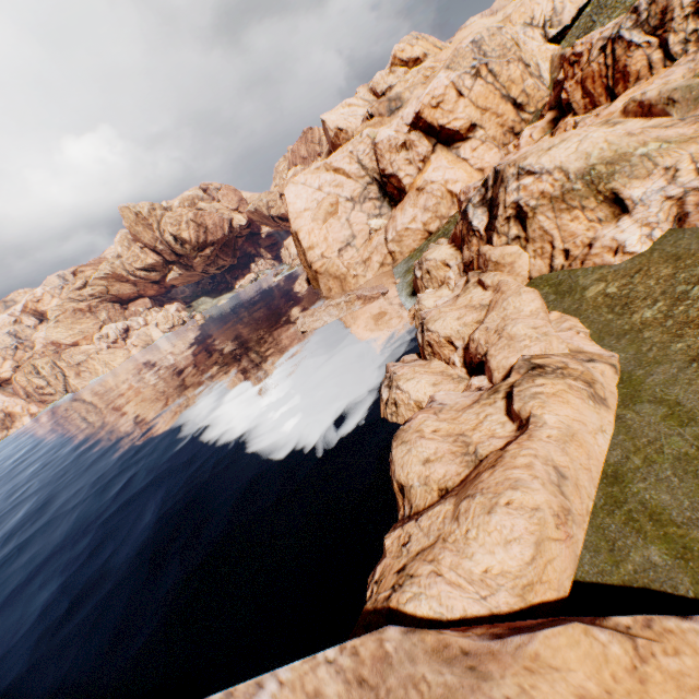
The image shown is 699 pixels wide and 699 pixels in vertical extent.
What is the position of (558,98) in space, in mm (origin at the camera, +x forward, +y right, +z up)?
(45906, 27472, 32923)

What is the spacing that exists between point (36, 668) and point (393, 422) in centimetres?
2333

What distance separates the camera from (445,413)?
48.9ft

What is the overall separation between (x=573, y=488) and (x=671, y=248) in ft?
48.5

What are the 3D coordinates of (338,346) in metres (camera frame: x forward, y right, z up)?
(37.41, -1.23, 0.29)

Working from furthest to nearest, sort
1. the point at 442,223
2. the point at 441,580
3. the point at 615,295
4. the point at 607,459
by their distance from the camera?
the point at 442,223 → the point at 615,295 → the point at 607,459 → the point at 441,580

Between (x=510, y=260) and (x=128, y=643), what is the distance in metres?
30.8

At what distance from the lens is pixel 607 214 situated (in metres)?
20.5

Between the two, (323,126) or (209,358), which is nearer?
(209,358)

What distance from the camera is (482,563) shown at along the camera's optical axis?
25.9ft

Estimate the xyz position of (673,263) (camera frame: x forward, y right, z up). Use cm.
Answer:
(1620, 1501, 397)

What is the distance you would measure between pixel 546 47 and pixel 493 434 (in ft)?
243

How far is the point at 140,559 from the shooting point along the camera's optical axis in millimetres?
22344

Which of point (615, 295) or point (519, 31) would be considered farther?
point (519, 31)

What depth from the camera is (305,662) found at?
664 centimetres

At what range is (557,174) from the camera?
21.6m

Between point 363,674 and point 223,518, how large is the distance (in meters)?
18.5

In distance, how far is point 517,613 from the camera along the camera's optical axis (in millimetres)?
7266

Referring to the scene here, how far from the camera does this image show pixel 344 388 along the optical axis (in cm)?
2883

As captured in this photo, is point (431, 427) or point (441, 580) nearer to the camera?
point (441, 580)

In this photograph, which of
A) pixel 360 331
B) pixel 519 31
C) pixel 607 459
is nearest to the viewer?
pixel 607 459

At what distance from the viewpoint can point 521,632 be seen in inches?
244

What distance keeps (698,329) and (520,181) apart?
14.7 meters
